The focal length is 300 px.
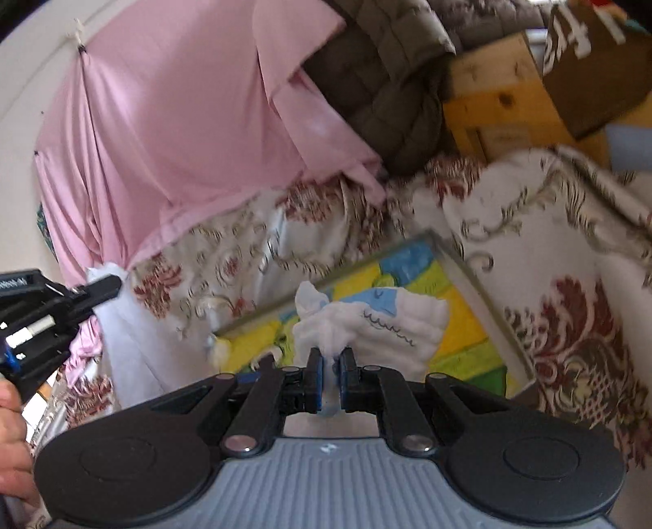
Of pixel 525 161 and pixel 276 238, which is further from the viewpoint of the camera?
pixel 276 238

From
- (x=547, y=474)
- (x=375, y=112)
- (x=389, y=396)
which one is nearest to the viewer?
(x=547, y=474)

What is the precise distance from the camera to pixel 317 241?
485 mm

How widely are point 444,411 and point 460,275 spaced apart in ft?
0.792

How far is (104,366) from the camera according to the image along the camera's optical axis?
47.5cm

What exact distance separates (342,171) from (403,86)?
211 mm

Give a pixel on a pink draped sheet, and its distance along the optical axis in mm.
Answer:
(175, 134), 752 mm

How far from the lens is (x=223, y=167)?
0.798 metres

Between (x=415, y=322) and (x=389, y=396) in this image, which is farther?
(x=415, y=322)

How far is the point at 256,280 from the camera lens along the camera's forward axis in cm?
46.5

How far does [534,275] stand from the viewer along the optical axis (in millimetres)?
217

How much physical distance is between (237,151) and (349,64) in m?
0.437

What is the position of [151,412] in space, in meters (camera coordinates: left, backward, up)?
(0.044, -0.061, -0.032)

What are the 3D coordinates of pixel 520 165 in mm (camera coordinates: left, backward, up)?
(-210, -267, 130)

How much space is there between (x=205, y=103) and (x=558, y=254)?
3.099ft

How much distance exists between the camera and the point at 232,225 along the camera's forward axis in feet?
1.897

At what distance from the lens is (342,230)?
0.485m

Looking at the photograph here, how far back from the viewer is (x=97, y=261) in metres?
0.819
